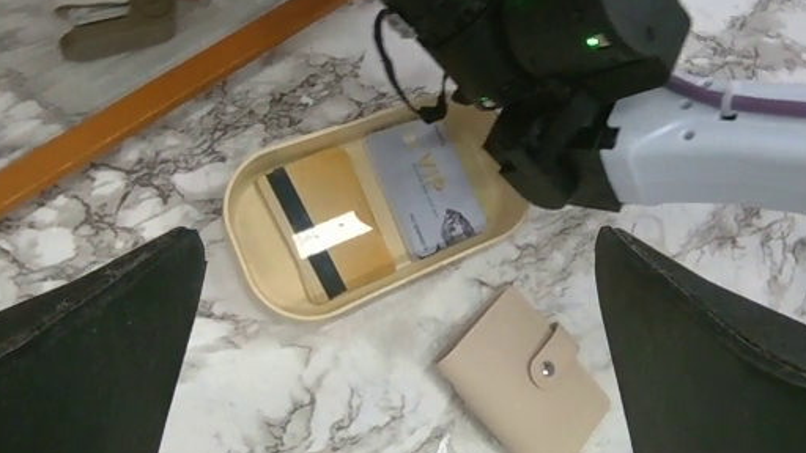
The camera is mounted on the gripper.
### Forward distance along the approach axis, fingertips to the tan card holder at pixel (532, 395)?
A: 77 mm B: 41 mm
A

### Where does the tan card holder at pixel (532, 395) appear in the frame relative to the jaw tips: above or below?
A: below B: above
A

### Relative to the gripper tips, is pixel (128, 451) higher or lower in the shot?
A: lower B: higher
A

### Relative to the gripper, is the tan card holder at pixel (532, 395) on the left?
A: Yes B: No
B

